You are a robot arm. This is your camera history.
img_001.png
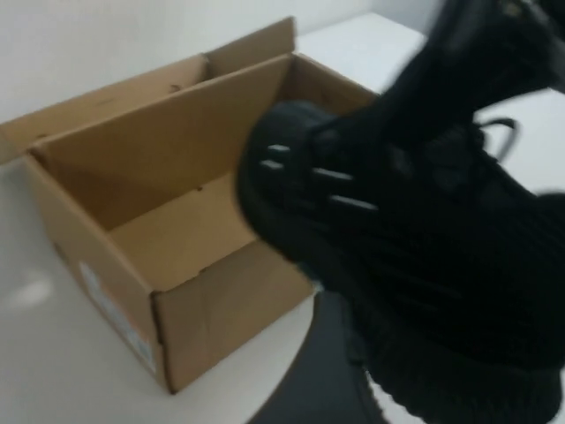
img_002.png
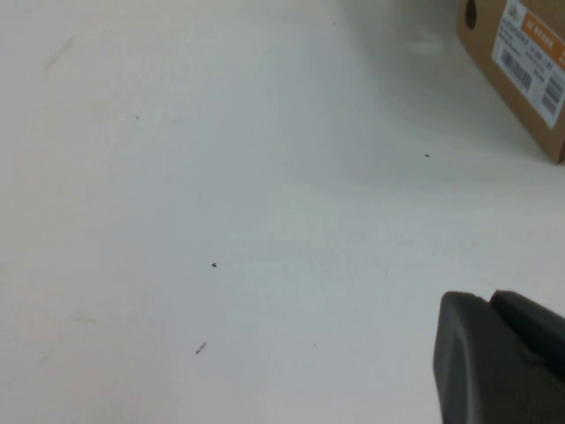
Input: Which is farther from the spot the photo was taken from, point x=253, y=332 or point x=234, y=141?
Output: point x=234, y=141
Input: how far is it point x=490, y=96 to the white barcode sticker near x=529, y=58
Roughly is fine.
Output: About 2 inches, straight-line.
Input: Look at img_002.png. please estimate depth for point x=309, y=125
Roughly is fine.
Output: I'd say 15 inches.
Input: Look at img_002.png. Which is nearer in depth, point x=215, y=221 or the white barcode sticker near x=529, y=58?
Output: Point x=215, y=221 is closer to the camera.
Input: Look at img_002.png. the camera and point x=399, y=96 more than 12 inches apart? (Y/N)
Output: Y
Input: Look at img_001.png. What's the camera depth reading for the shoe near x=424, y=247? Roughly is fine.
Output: I'd estimate 9 inches.
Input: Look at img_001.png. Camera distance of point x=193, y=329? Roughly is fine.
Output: Looks like 16 inches.
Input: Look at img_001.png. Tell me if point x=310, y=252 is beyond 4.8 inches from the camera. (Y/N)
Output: Y
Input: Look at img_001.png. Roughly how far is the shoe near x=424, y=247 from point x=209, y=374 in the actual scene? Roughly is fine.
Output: Best guess: 11 inches.
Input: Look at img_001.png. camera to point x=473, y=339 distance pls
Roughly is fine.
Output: I'd estimate 9 inches.
